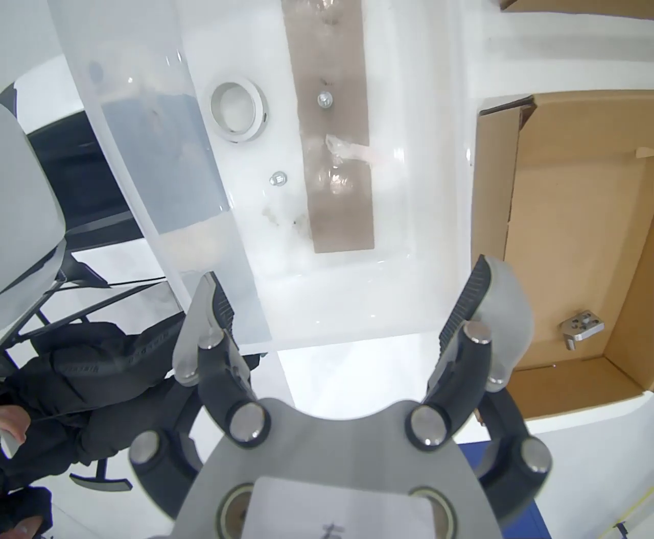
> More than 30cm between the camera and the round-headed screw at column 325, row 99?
nope
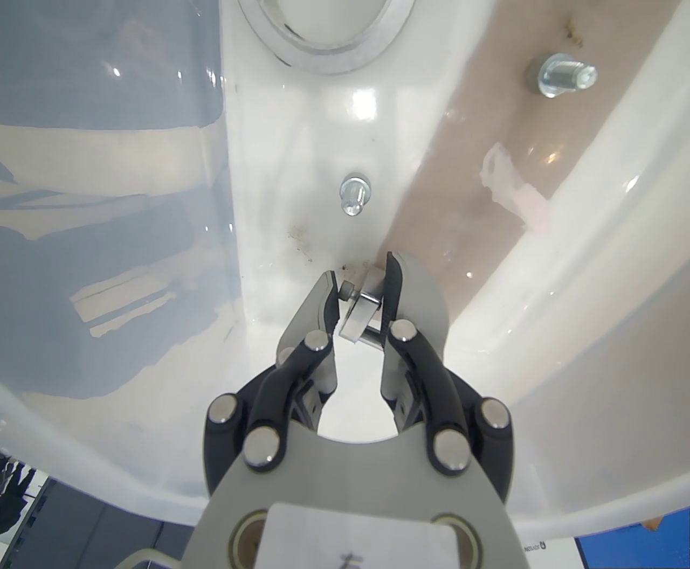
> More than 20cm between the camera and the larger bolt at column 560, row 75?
nope
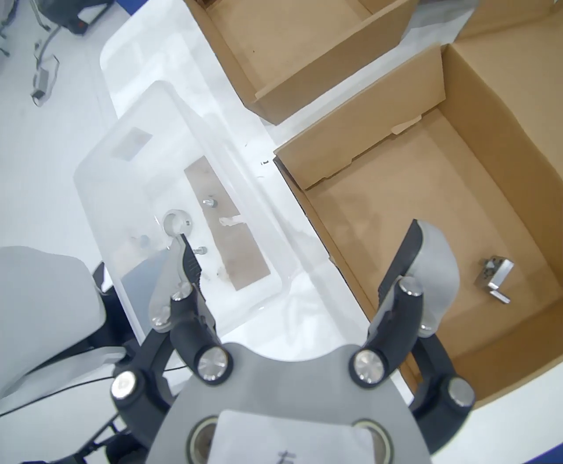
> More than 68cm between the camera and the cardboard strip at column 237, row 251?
nope
